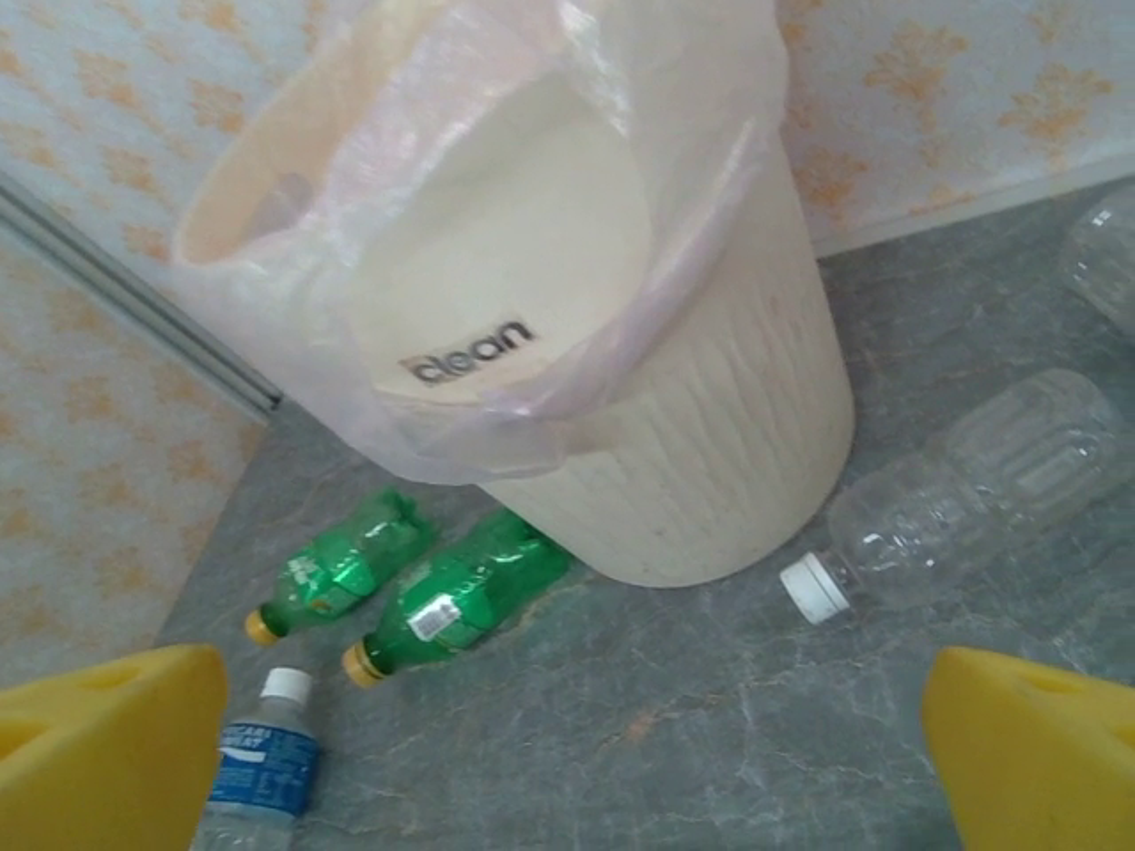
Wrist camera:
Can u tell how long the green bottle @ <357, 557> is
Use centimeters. 15.9 centimeters
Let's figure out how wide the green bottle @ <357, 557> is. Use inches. 2.2 inches
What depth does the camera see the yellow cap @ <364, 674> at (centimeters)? 45.5 centimeters
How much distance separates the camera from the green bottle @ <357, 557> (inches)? 20.4 inches
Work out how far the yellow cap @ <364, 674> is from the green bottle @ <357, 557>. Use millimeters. 95 millimeters
